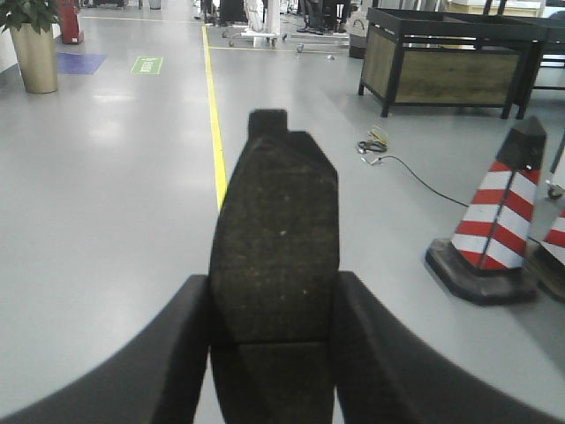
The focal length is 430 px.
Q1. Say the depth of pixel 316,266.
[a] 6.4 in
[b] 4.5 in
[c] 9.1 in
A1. [b] 4.5 in

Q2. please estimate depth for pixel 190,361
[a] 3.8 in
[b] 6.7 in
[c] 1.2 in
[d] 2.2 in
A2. [a] 3.8 in

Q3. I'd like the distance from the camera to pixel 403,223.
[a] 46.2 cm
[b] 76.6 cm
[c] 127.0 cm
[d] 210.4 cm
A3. [d] 210.4 cm

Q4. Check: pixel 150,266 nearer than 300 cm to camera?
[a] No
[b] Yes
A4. [b] Yes

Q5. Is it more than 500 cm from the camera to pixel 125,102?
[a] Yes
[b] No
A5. [b] No

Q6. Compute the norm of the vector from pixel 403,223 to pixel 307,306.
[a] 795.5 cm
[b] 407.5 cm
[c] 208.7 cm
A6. [c] 208.7 cm

